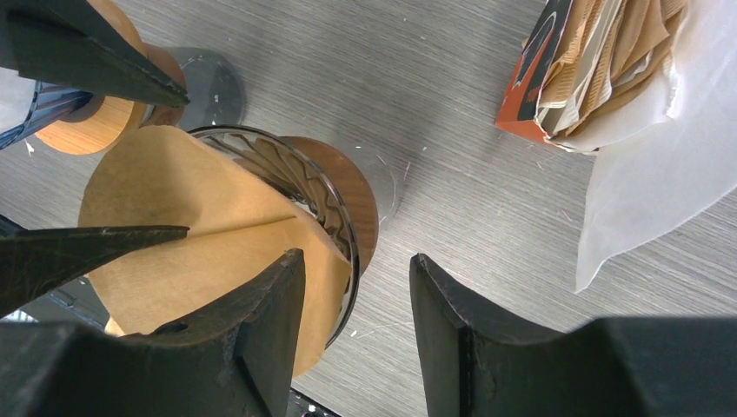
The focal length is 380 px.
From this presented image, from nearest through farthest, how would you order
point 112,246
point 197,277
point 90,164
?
point 112,246 → point 197,277 → point 90,164

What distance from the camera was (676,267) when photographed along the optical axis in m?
0.30

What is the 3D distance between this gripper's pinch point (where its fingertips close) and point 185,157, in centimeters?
8.0

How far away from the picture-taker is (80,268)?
0.11 m

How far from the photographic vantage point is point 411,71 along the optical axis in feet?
1.05

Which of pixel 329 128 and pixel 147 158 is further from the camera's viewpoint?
pixel 329 128

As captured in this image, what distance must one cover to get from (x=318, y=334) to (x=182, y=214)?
8.0cm

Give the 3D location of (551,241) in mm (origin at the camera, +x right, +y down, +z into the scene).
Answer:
(161, 25, 320)

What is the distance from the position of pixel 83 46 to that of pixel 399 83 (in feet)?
0.79

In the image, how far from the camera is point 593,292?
0.32 m

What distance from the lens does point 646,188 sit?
139mm

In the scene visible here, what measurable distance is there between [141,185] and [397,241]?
23.5 cm

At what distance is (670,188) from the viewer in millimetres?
127

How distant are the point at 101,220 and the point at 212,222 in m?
0.04

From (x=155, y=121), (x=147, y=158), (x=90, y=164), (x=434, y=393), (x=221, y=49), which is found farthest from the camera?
(x=90, y=164)

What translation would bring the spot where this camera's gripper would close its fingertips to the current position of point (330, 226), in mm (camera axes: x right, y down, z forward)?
(-11, -13, 8)

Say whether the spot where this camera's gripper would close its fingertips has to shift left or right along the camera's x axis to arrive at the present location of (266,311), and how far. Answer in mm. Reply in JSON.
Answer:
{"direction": "left", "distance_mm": 20}

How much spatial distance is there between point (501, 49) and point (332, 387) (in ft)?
1.19

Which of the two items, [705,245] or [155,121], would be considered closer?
[155,121]

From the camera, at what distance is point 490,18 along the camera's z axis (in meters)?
0.30

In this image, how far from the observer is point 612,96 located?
17.3cm

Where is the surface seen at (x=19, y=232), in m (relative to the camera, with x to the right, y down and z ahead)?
(-0.089, 0.005, 0.096)

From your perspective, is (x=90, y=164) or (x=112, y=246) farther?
(x=90, y=164)

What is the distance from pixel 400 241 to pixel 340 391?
0.18m

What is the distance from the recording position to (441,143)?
325 millimetres

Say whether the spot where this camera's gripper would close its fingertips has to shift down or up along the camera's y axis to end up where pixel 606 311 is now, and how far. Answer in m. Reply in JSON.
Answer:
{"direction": "down", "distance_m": 0.067}

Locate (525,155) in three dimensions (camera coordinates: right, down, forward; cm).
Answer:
(13.5, -4.8, 31.2)
